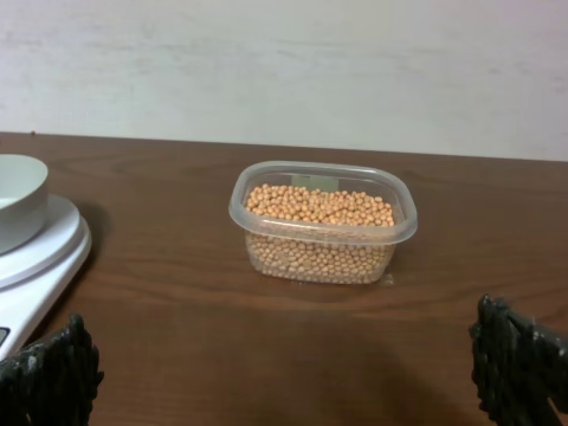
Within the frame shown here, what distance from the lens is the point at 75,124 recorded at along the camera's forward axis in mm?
600

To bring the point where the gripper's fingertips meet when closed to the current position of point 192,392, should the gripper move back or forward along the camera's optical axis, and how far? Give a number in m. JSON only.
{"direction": "forward", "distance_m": 0.161}

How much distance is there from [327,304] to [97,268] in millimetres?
214

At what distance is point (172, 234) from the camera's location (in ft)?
1.316

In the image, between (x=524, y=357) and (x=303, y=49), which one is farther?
(x=303, y=49)

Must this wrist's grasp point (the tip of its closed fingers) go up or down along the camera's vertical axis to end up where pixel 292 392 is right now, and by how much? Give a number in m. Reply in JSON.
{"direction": "down", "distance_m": 0.087}

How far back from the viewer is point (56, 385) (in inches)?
3.33

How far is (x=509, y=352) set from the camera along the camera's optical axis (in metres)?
0.078

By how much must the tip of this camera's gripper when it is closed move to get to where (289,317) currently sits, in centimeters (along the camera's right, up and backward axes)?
(0.7, -5.1, -22.0)

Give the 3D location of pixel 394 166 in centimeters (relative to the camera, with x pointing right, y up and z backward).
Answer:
(16.0, 6.8, -56.2)

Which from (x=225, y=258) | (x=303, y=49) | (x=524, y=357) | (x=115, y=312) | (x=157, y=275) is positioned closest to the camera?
(x=524, y=357)

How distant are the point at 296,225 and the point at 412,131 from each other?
1.209ft

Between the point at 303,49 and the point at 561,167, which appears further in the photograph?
the point at 561,167

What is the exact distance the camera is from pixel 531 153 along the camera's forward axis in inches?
23.55

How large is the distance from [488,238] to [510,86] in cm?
26.0

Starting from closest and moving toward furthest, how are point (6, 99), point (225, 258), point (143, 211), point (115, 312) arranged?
point (115, 312) → point (225, 258) → point (143, 211) → point (6, 99)

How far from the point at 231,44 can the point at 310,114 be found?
0.150 metres

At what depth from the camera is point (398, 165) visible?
56.6cm

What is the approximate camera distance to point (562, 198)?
1.656 ft

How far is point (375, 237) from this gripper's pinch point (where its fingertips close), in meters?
0.215

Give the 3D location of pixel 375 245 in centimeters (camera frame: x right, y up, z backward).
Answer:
(7.0, -2.5, -29.7)

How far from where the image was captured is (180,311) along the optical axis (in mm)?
314

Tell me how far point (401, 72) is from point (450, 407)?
0.438 meters

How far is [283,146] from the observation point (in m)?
0.607

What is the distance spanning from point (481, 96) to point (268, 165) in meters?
0.365

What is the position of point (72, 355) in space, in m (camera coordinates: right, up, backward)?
(-0.051, -0.034, -0.091)

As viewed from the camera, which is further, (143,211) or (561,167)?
(561,167)
